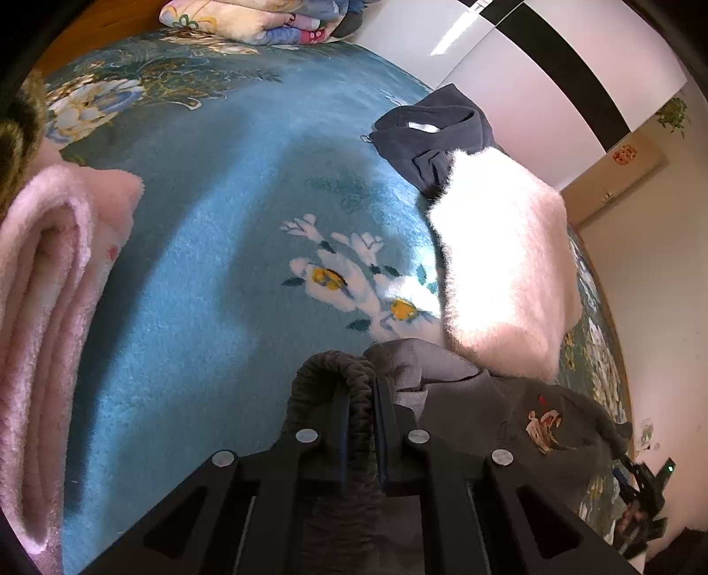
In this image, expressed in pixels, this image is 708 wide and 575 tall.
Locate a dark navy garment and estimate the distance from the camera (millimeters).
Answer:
(429, 132), 292 millimeters

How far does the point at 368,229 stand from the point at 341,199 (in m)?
0.039

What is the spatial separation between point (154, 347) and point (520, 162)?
6.075ft

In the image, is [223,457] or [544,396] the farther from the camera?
[544,396]

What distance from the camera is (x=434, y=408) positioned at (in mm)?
170

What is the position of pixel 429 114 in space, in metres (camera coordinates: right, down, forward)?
(0.103, -0.280, 0.305)

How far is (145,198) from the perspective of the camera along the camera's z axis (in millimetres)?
142

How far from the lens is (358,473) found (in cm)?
9.6

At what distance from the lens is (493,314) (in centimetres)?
21.1

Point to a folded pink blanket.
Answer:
(48, 318)

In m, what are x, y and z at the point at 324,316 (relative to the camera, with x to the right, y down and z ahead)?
(-0.023, 0.005, 0.179)

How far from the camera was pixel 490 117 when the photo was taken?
1106mm

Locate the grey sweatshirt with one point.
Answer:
(500, 407)

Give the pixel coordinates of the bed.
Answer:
(186,247)

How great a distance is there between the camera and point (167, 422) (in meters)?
0.105

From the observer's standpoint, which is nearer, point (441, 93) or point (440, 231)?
point (440, 231)

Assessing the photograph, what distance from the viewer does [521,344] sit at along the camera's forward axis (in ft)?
0.698

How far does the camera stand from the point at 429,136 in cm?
29.2

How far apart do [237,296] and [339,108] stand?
0.362m

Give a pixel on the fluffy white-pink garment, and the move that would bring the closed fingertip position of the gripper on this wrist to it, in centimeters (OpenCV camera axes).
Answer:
(500, 266), offset (13.2, -7.5, 9.4)

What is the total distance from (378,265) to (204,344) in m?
0.148

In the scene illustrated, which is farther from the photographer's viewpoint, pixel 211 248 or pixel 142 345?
pixel 211 248
